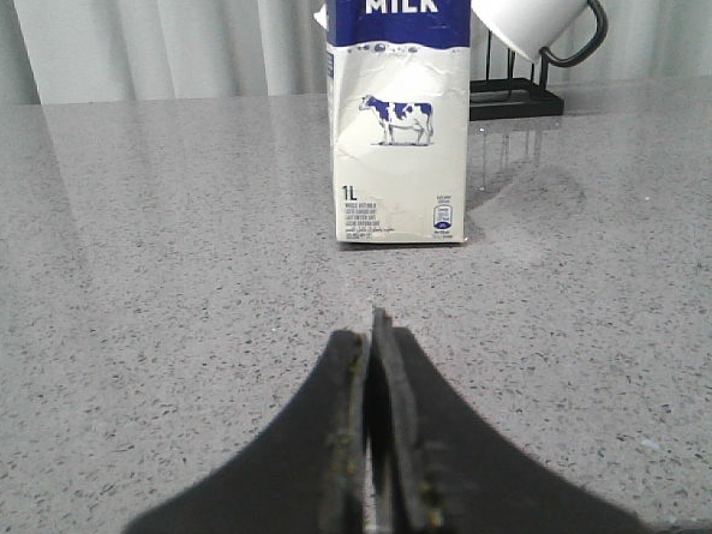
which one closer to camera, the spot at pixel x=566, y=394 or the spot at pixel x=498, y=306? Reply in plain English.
That's the spot at pixel x=566, y=394.
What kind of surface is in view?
A speckled grey countertop
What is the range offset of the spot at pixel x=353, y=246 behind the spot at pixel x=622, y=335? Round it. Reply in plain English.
9 centimetres more distance.
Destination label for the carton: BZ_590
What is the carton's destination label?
The carton's destination label is BZ_590.
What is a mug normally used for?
Drinking hot drinks
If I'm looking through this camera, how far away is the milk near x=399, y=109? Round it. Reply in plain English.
I'd say 30 centimetres.
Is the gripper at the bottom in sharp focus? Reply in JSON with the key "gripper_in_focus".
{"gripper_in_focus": false}
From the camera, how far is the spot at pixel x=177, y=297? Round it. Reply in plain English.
It's 31 centimetres away.
